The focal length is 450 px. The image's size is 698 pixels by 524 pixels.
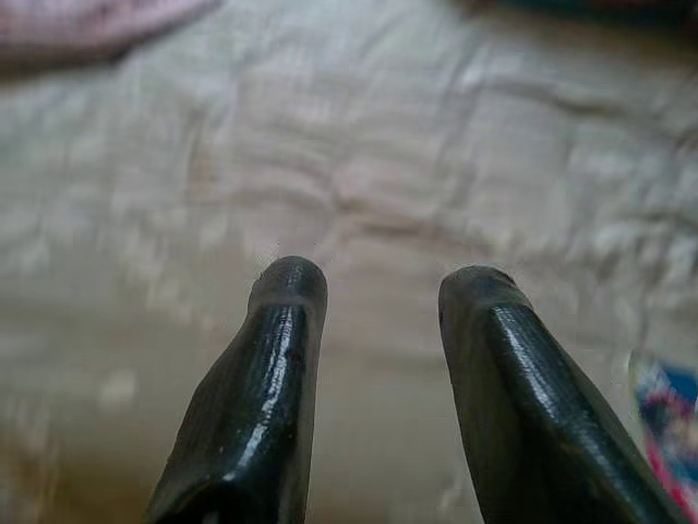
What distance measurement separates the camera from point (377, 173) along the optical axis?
45.3 cm

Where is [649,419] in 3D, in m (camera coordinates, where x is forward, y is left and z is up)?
(0.318, -0.223, -0.115)

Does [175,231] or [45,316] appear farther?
[175,231]

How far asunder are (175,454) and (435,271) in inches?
13.24

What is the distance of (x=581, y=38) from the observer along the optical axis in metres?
0.769

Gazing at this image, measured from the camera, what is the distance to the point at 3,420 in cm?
26.3

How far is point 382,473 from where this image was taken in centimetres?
27.5

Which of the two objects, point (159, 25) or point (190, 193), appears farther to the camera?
point (159, 25)

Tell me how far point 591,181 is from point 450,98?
7.99 inches

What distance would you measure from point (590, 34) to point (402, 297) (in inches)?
28.77

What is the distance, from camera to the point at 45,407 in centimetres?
26.9

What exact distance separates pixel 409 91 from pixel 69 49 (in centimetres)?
39.4

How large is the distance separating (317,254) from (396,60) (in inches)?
14.71

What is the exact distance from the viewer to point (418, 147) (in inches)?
19.39

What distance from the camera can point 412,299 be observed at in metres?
0.359

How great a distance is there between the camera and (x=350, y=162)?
0.457 m

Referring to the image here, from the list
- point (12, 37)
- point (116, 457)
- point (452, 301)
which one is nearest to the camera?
point (452, 301)

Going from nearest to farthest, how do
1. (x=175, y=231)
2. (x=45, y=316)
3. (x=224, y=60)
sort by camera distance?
(x=45, y=316) → (x=175, y=231) → (x=224, y=60)

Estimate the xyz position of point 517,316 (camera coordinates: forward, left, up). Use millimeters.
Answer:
(70, -27, -8)

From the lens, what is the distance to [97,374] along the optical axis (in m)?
0.283

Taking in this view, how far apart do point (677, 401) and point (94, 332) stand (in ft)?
1.427

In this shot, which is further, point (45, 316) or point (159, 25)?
point (159, 25)

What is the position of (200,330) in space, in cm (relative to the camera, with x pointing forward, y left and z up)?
(31.3, 10.7, -4.8)
